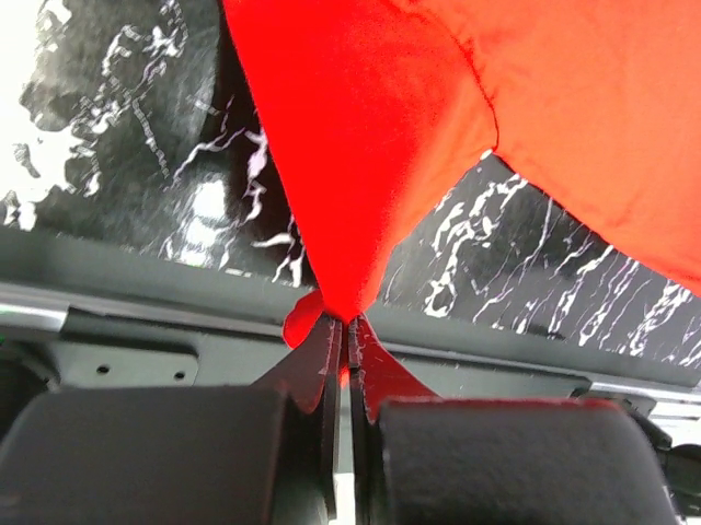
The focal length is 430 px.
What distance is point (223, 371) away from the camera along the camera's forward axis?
0.27 m

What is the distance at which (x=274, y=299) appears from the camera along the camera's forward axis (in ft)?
0.87

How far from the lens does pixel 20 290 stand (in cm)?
21.2

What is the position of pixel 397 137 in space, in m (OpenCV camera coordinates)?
(0.025, -0.071, 0.235)

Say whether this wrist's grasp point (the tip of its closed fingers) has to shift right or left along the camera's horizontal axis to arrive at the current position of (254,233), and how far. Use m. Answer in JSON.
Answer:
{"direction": "left", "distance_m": 0.053}

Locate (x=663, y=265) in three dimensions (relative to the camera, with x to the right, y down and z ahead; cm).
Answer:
(30.1, -0.1, 40.9)

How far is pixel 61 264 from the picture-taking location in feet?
0.70

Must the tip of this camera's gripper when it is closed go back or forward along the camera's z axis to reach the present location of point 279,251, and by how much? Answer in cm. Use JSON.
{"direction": "forward", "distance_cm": 10.2}

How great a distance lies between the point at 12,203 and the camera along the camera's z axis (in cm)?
18.8

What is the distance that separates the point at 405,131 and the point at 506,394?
0.30m

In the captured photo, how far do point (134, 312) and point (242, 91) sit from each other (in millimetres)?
134

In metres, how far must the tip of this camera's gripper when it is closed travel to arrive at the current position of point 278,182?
0.11

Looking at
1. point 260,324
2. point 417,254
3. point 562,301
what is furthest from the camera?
point 562,301

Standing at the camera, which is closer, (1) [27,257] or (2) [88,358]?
(1) [27,257]

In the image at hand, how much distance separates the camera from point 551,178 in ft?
1.03

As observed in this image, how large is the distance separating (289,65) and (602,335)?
0.42 meters

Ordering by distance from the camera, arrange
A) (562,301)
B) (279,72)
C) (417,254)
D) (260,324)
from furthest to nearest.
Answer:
(562,301), (417,254), (260,324), (279,72)

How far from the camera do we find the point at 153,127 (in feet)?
0.65

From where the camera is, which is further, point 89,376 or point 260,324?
point 260,324

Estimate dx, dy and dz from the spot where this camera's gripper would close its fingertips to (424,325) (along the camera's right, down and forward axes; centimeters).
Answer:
(5.8, 2.7, 18.4)

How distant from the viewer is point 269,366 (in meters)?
0.09

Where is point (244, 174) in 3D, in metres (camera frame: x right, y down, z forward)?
(-0.056, -0.048, 0.224)

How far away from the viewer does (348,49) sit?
0.21 meters

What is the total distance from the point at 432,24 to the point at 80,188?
0.20m

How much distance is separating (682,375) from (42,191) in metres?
0.75

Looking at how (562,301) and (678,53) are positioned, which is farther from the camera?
(562,301)

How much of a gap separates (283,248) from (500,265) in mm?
178
